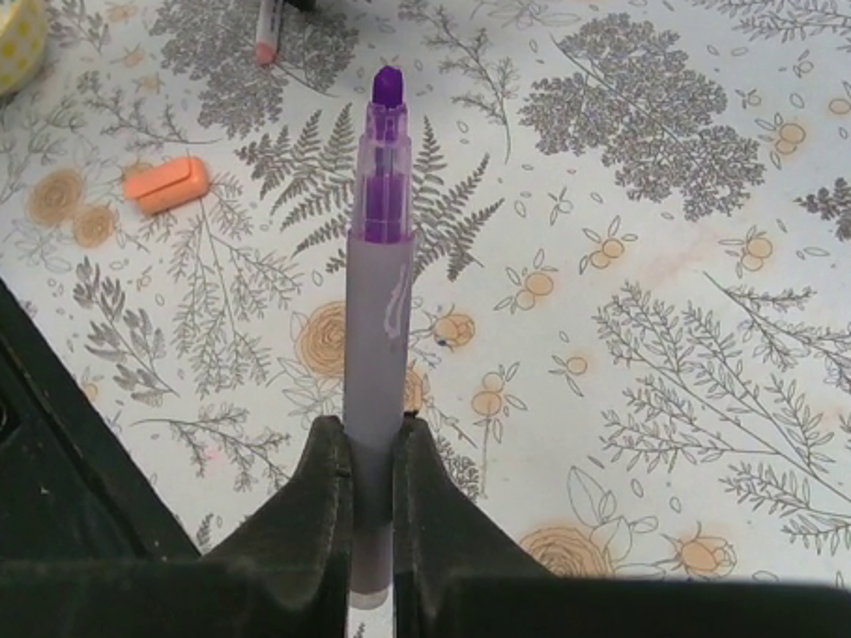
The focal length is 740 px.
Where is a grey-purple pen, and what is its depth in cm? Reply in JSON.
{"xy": [380, 242], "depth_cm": 11.6}
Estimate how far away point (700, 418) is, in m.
0.297
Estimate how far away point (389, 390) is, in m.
0.128
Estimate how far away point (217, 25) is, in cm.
45.9
